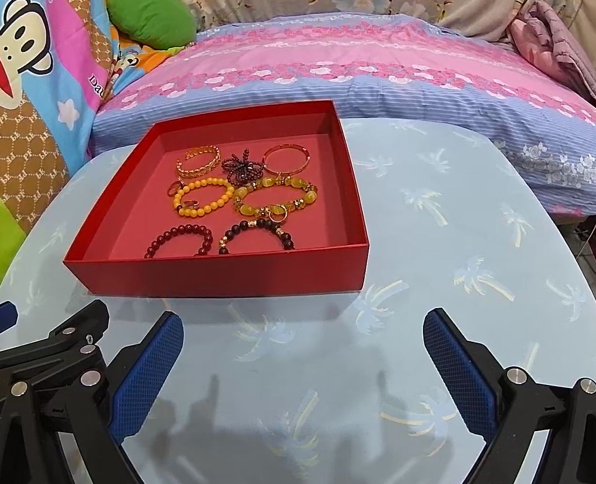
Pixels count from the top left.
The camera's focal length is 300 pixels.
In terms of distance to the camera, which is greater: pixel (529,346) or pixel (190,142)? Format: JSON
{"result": "pixel (190,142)"}
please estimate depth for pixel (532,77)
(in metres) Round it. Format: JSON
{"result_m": 0.55}
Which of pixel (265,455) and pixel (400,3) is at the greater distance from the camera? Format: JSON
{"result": "pixel (400,3)"}
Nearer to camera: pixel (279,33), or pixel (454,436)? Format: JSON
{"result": "pixel (454,436)"}
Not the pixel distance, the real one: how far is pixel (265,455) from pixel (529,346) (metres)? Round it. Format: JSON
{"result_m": 0.20}
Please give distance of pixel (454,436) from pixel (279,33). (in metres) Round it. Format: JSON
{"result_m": 0.99}
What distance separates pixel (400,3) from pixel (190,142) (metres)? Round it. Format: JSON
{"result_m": 1.06}
